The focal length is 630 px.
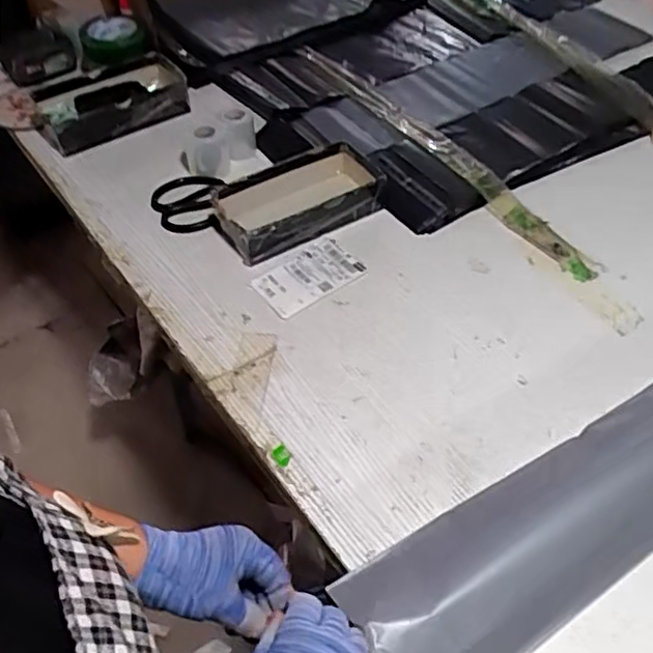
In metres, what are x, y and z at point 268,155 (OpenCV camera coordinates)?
(-0.084, -0.249, 0.926)

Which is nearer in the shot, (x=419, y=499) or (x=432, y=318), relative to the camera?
(x=419, y=499)

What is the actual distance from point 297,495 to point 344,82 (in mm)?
715

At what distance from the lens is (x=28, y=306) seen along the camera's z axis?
178.0cm

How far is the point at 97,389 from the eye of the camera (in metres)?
1.302

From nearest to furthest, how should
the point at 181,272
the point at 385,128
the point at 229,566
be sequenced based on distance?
the point at 229,566, the point at 181,272, the point at 385,128

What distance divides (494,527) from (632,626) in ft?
0.476

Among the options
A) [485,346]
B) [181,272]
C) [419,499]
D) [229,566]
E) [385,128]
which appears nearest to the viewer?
[229,566]

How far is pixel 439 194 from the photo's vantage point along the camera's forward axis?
85.1cm

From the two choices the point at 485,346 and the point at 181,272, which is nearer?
the point at 485,346

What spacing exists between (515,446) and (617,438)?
104 millimetres

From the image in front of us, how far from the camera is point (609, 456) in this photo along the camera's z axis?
549 mm

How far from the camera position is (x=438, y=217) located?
0.833 m

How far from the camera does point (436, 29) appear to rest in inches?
45.71

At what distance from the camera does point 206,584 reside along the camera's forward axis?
1.545 feet

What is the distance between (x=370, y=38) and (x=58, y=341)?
1.176 meters

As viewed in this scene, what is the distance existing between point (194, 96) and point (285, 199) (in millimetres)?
325

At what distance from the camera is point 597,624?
0.531 meters

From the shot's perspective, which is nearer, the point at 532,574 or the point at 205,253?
the point at 532,574

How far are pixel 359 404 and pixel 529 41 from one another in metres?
0.761

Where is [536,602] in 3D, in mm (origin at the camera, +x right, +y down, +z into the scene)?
(160, 211, 484)

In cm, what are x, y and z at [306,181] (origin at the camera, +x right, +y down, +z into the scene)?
(-2.8, -19.8, 86.5)

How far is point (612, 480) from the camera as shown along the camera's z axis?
0.539 metres
